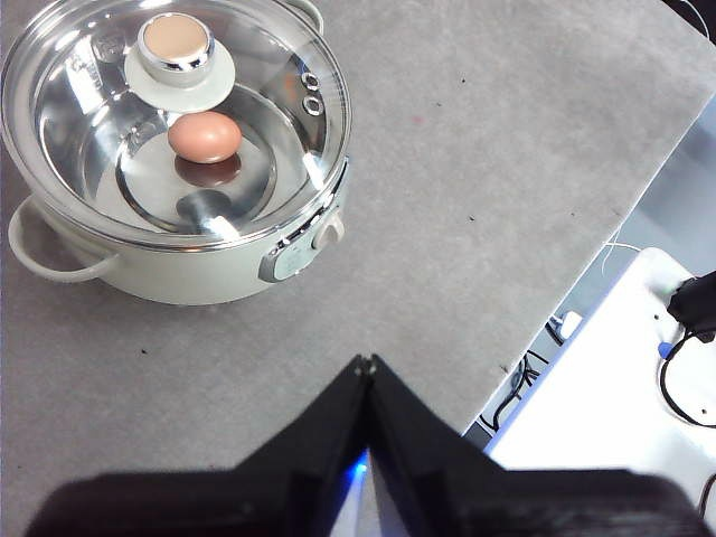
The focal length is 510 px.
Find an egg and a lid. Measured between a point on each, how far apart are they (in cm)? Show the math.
Egg: pixel (205, 137), depth ≈ 41.6 cm
Lid: pixel (85, 129), depth ≈ 40.4 cm
Gap in the image plane ≈ 9.1 cm
Depth gap = 41.6 − 40.4 = 1.2 cm
Total distance = √(gap in the image plane² + depth gap²) = √(9.1² + 1.2²) = 9.2 cm
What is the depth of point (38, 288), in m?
0.431
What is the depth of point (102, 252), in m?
0.335
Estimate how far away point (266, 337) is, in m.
0.455
